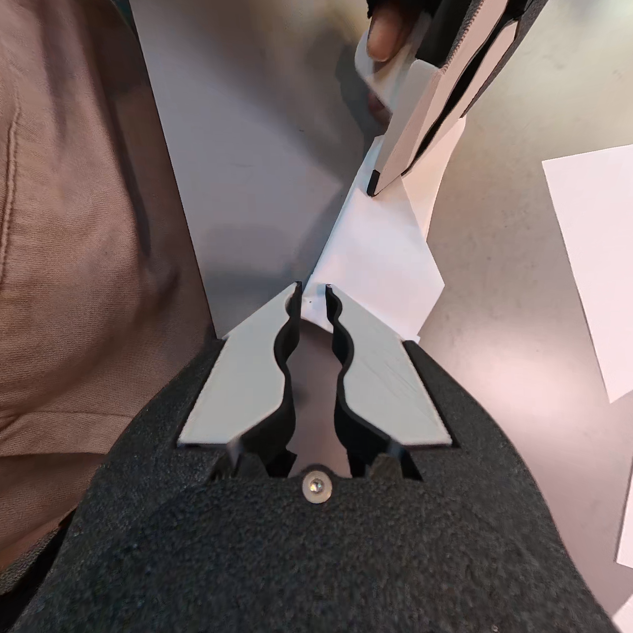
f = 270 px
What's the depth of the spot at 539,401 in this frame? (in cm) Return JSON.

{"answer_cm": 20.8}

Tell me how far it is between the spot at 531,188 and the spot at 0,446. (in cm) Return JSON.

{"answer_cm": 37.4}

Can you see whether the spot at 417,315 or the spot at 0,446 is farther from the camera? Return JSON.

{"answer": "spot at 417,315"}

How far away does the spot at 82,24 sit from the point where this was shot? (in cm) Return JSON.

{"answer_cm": 15.8}

